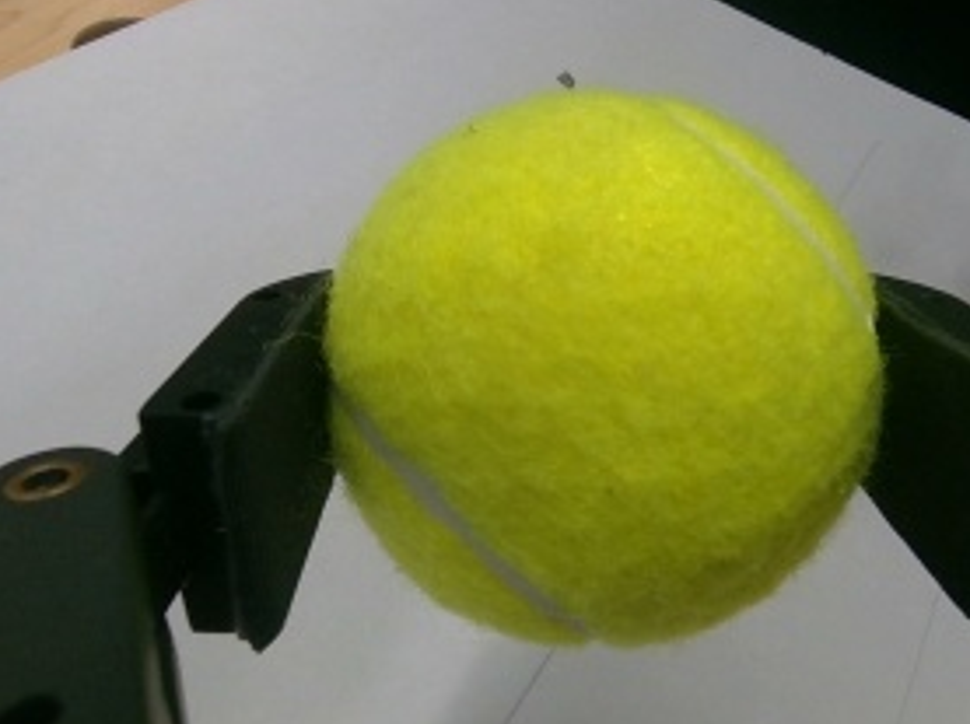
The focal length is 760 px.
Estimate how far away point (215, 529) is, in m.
0.077
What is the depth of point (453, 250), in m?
0.082
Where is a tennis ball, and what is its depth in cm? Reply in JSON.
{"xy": [600, 348], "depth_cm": 7.8}
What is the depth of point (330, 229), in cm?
28.5
